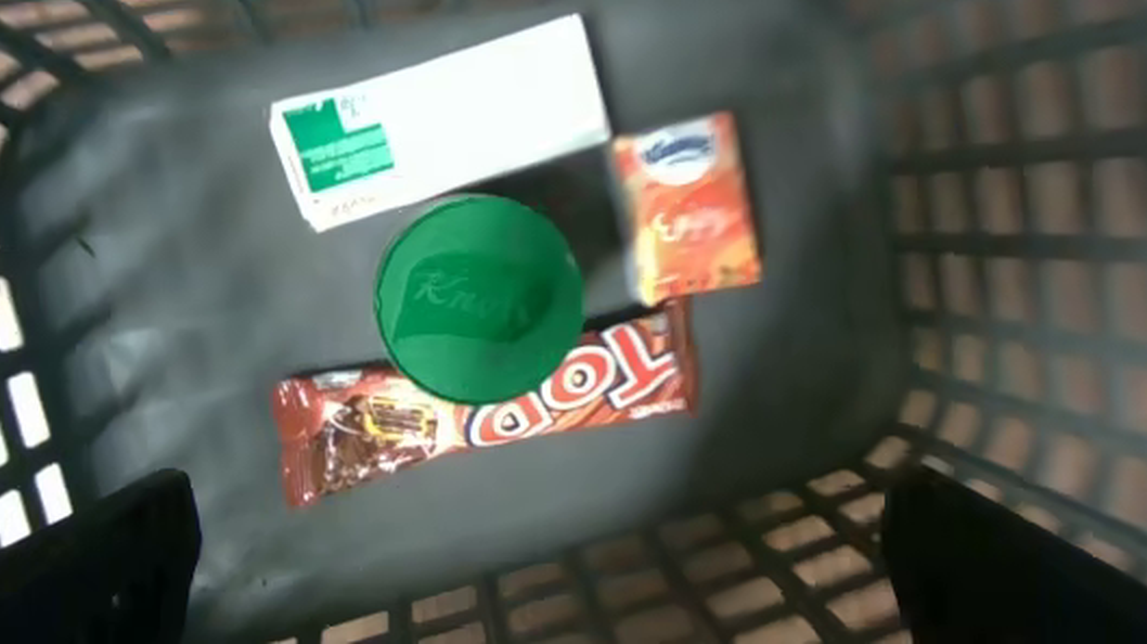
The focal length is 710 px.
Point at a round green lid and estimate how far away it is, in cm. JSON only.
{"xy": [475, 298], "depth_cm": 21.0}
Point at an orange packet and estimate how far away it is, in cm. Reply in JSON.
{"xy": [686, 207], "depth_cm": 28.6}
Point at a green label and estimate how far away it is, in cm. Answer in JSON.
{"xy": [343, 152], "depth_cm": 26.5}
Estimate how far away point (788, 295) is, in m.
0.327
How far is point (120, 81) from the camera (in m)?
0.260
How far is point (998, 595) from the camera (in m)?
0.074
